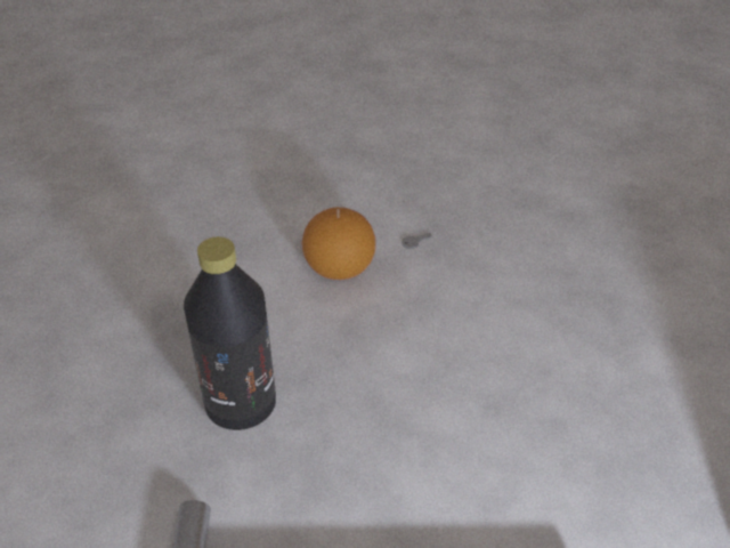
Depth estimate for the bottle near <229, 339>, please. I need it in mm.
Approximately 696 millimetres.
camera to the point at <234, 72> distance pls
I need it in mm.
I'd estimate 1248 millimetres.
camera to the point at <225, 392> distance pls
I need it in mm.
Somewhere near 743 millimetres.
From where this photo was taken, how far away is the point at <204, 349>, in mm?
About 710 millimetres from the camera.
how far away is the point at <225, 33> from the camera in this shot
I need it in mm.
Close to 1335 millimetres.
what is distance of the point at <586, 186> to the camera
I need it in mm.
It's 1049 millimetres away.
